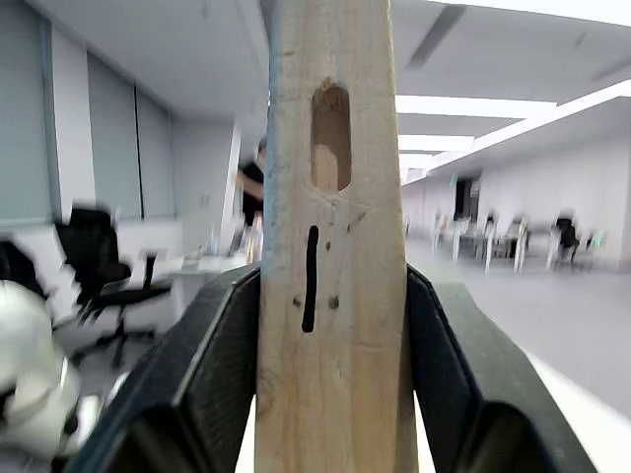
Query: Estimate depth: point x=336, y=214.
Result: 8.2 cm
Query: Estimate depth: point x=365, y=215.
Result: 8.2 cm
Query: Estimate depth: point x=508, y=429.
Result: 4.8 cm
Query: Estimate depth: point x=377, y=284.
Result: 7.8 cm
Query: Estimate depth: point x=274, y=428.
Result: 7.7 cm
